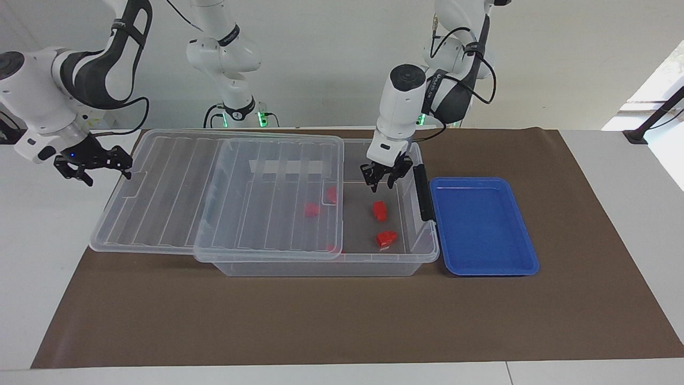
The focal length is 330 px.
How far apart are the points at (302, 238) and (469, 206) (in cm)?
57.0
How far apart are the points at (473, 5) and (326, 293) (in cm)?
77.1
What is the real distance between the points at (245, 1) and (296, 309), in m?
1.329
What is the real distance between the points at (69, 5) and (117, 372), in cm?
154.8
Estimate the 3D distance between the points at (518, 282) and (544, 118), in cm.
161.4
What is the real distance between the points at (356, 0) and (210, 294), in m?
1.345
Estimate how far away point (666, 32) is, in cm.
165.0
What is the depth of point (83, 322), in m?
0.825
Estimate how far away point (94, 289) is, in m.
0.876
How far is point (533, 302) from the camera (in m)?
0.878
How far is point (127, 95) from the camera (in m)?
0.679
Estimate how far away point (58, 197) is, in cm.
104.3
